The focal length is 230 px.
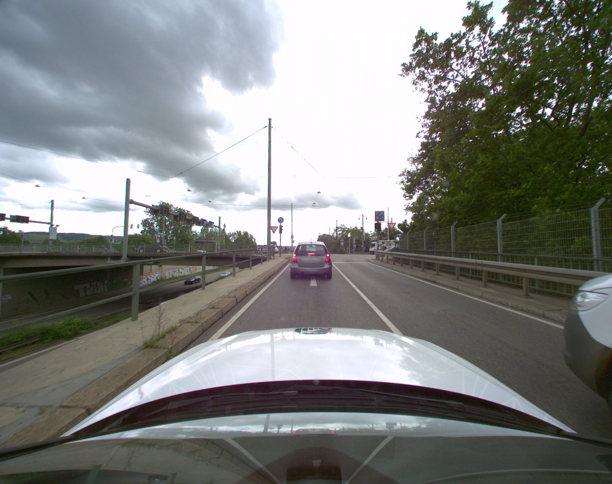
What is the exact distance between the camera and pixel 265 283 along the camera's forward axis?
27.7 ft

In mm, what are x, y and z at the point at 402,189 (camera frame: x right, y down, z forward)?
(7738, -4224, 19225)

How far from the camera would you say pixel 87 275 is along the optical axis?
114 ft

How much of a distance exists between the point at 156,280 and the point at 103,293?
14101mm

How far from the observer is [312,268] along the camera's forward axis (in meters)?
9.05

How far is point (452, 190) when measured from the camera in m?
11.9

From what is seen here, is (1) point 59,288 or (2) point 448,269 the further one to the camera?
(1) point 59,288

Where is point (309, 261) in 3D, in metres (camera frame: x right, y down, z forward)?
(-0.05, 0.80, 9.16)

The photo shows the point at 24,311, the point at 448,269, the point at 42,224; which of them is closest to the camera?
the point at 448,269

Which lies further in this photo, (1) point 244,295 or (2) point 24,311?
(2) point 24,311

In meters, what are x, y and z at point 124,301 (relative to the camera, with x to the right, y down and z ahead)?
(-25.83, 8.38, 31.76)

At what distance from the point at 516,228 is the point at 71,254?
35.9 m

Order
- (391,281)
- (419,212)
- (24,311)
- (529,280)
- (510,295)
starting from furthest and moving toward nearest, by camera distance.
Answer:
1. (24,311)
2. (419,212)
3. (391,281)
4. (529,280)
5. (510,295)

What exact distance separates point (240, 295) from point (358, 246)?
58318mm

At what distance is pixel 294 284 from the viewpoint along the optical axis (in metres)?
8.17

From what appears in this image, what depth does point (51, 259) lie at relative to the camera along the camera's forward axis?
25211mm

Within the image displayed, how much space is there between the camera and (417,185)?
1906 centimetres

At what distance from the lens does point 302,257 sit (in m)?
9.17

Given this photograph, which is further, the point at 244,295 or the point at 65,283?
the point at 65,283

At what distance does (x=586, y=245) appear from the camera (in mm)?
5274

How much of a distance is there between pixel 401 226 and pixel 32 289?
43218 millimetres

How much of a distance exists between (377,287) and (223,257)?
2052cm

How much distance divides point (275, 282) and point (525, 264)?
7.70 metres
